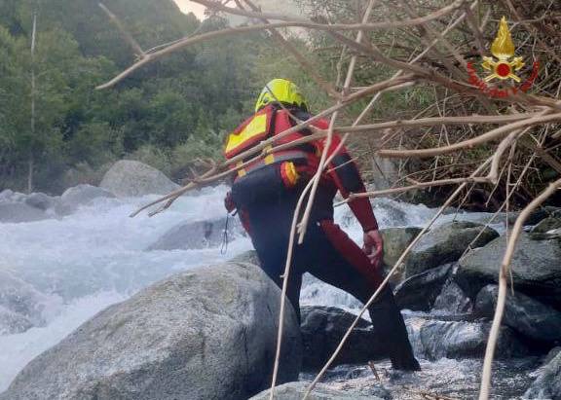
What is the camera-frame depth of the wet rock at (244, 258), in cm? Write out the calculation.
Edge pixels: (229, 260), (260, 264)
Actual size parallel to the image plane ≈ 26.5 cm
Size in pixels = √((260 - 229)² + (264 - 260)²) = 31 px
Focal length ≈ 860 px
Depth = focal length · actual size / size in pixels = 860 · 26.5 / 31 = 735.2 cm
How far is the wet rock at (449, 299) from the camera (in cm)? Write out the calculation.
Edge pixels: (433, 304), (472, 304)
Actual size parallel to the image plane ≈ 29.3 cm
Size in pixels = 472 - 433 = 39 px
Depth = focal length · actual size / size in pixels = 860 · 29.3 / 39 = 646.1 cm
